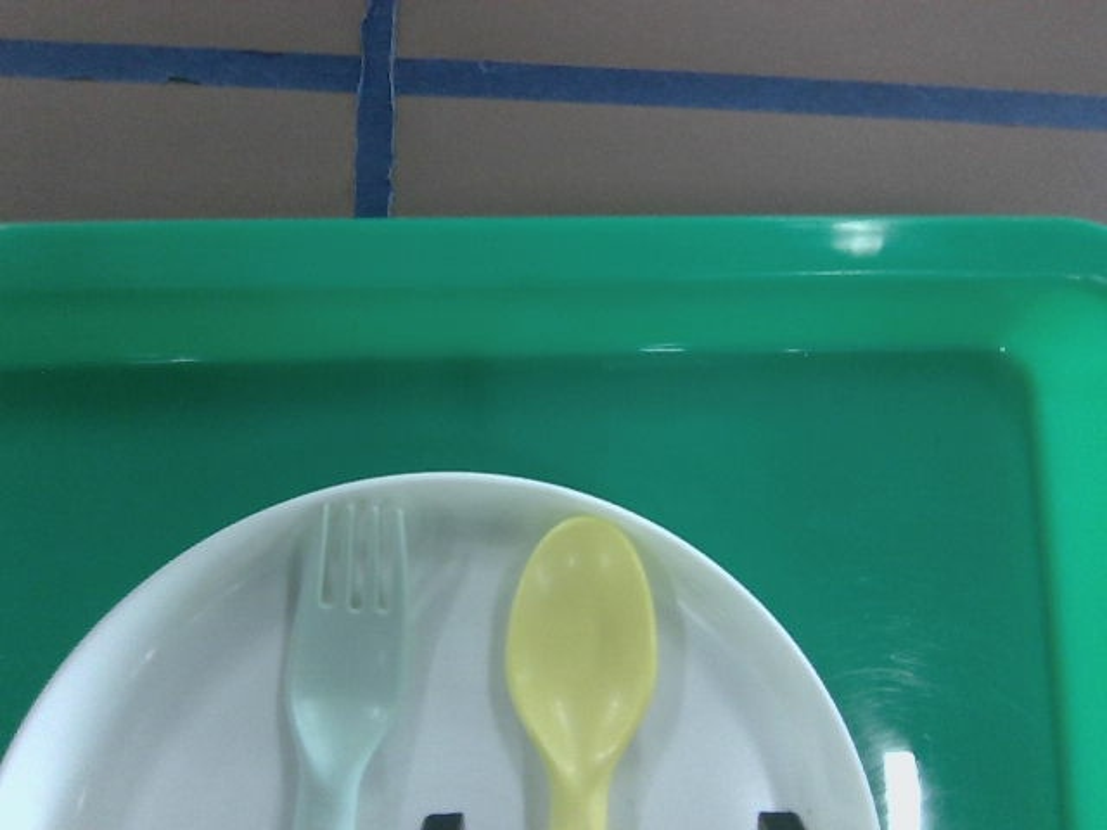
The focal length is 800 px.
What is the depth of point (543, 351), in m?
0.192
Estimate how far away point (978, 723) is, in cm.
19.5
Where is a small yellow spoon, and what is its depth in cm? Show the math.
Location: (583, 657)
Endpoints: (505, 672), (658, 672)
Apparent span = 658 - 505 = 153 px
Actual span ≈ 3.3 cm
Distance from the camera = focal length · actual span / apparent span = 800 · 3.3 / 153 = 17.3 cm
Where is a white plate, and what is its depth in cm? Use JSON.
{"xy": [192, 694], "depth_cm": 17.2}
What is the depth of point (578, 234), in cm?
16.6
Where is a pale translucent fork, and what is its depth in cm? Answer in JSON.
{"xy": [350, 649], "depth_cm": 17.4}
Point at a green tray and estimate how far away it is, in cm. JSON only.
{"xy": [521, 398], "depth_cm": 19.3}
